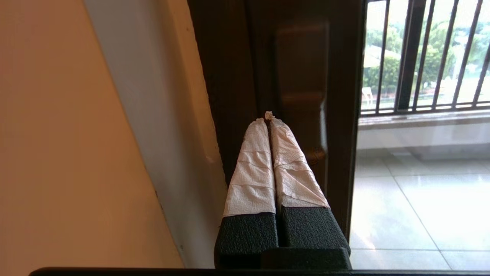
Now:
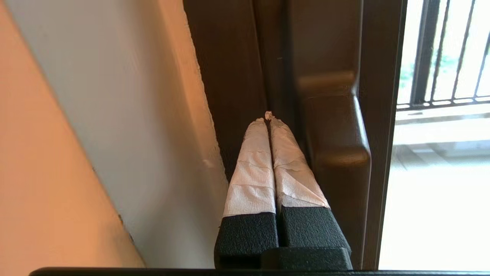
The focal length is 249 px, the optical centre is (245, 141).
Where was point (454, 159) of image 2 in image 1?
[431, 162]
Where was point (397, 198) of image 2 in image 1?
[376, 197]
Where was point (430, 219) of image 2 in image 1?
[404, 217]
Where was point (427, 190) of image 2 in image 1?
[404, 190]
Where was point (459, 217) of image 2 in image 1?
[431, 216]
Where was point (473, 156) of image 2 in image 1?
[448, 161]
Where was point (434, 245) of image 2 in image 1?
[406, 241]
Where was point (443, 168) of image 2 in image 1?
[420, 170]
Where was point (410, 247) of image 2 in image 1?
[385, 242]
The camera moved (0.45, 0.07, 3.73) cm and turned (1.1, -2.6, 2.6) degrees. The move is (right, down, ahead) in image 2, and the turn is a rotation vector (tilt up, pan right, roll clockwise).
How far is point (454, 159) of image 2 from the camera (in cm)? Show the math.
Same point in image 1: (431, 162)
Lens distortion: small
With the camera's turn undone = (431, 162) rotated by (-1.1, 2.6, -2.6) degrees = (450, 159)
Disparity in x = 450 - 454 = -4 px, too small to triangulate
Estimated depth ≈ 145.4 cm
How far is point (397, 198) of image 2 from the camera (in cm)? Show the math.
Same point in image 1: (376, 197)
Lens distortion: small
With the camera's turn undone = (376, 197) rotated by (-1.1, 2.6, -2.6) degrees = (394, 197)
Disparity in x = 394 - 397 = -3 px, too small to triangulate
Estimated depth ≈ 131.2 cm
